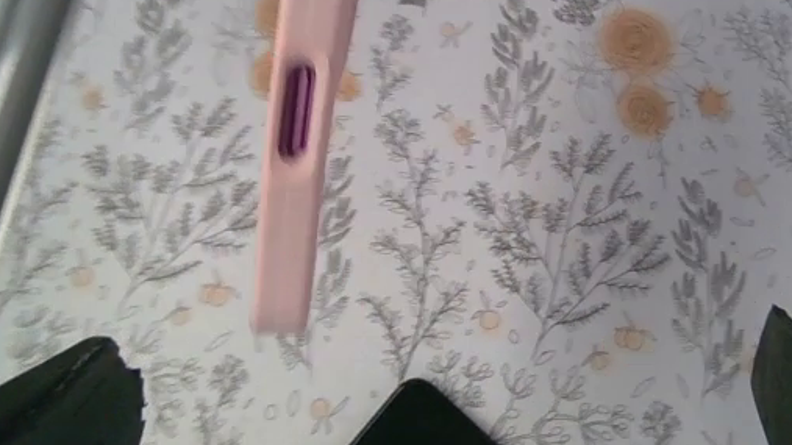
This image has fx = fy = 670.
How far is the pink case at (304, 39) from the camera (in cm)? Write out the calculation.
Physical size ≈ 1.3 cm
Endpoints: (276, 36), (349, 45)
Size in pixels = √((349 - 276)² + (45 - 36)²) = 74 px
Distance = focal length × physical size / size in pixels = 670 × 1.3 / 74 = 11.8 cm
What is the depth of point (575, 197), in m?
0.344
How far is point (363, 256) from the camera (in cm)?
33.5
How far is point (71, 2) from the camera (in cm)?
38.8
